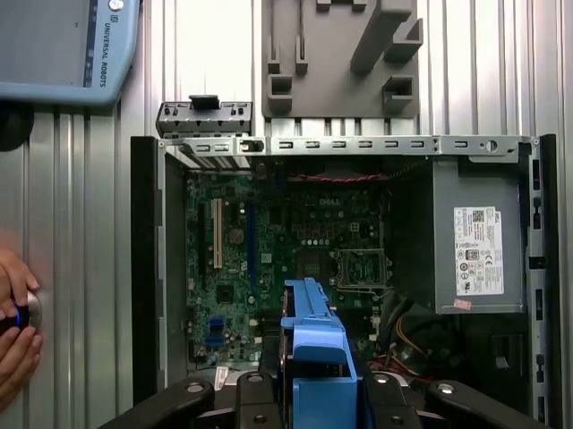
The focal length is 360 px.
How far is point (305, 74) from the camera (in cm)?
46.4
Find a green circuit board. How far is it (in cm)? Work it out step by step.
Pixel: (277, 234)
Edges: (188, 269), (385, 267)
Size in pixels = sqrt((385 - 188)**2 + (269 - 267)**2) = 197 px
Physical size ~ 24.3 cm
Distance from the camera = focal length * physical size / size in pixels = 360 * 24.3 / 197 = 44.4 cm
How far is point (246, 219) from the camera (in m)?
0.444
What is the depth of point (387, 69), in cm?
46.6
